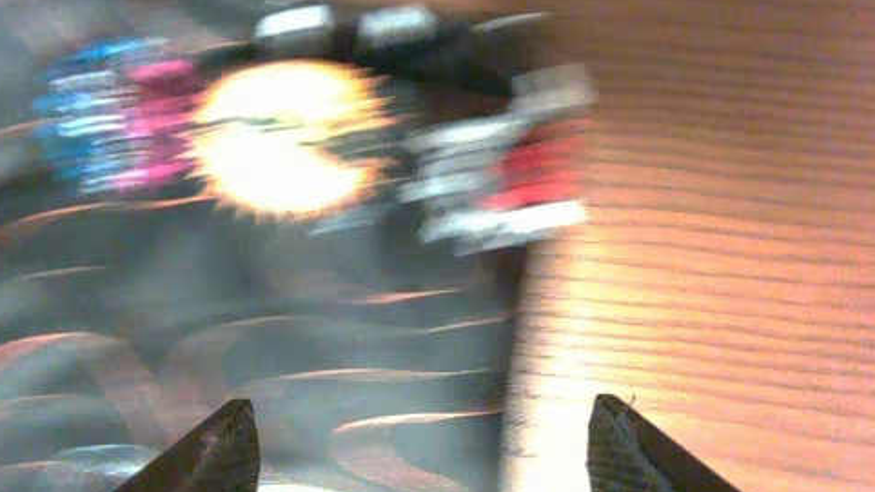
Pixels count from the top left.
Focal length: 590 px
(1) How far laterally do the gripper fingers have to travel to be aligned with the yellow sun emblem?
Options: right by 0.036 meters | left by 0.036 meters
Solution: left by 0.036 meters
(2) How far past the fingertips, in the pointing direction, is the yellow sun emblem?
Options: 0.039 meters | 0.082 meters | 0.019 meters
Solution: 0.082 meters
